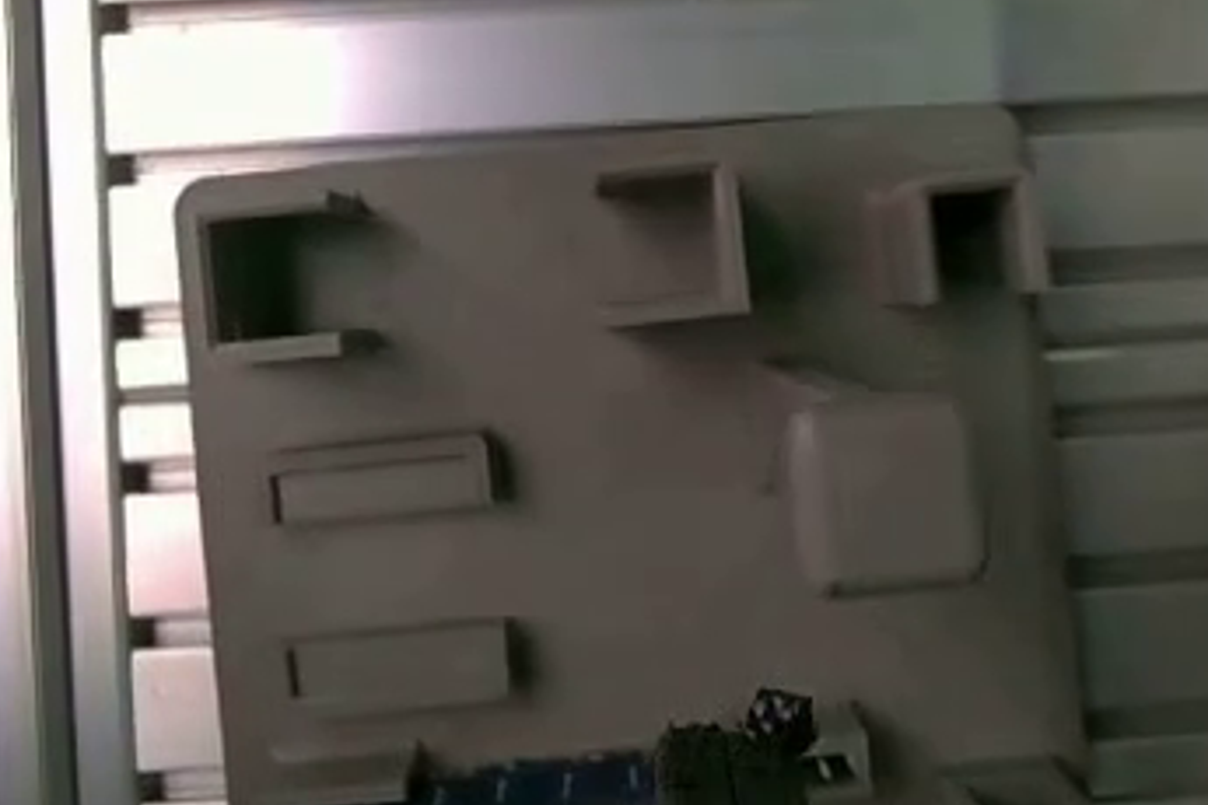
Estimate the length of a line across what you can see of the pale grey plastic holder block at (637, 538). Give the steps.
Actual size ~ 21.6 cm
Edges: (209, 574), (1053, 504)
Size in the image = sqrt((1053 - 209)**2 + (574 - 504)**2) = 847 px
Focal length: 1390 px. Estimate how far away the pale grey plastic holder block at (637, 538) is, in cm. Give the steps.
Distance = focal length * actual size / size in the image = 1390 * 21.6 / 847 = 35.4 cm
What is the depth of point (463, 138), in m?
0.36
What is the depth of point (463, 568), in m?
0.35
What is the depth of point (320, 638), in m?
0.34
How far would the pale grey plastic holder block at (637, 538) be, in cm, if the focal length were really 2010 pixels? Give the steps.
Distance = focal length * actual size / size in the image = 2010 * 21.6 / 847 = 51.3 cm
